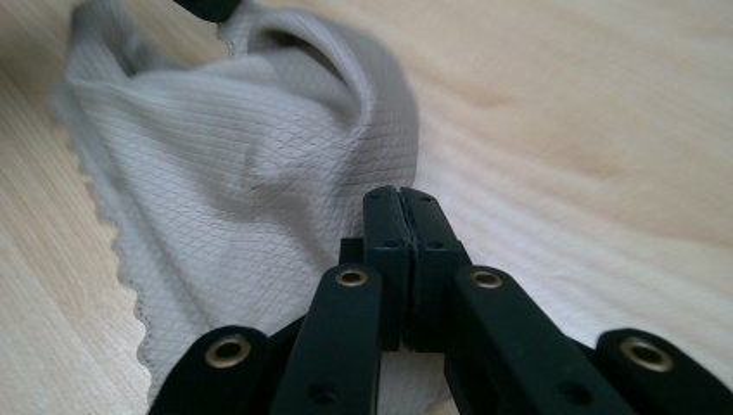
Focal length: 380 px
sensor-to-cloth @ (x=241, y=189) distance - 0.123 m.
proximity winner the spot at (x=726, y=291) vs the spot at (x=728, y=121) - The spot at (x=726, y=291).
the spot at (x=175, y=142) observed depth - 0.138 m.
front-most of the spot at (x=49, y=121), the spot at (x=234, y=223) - The spot at (x=234, y=223).
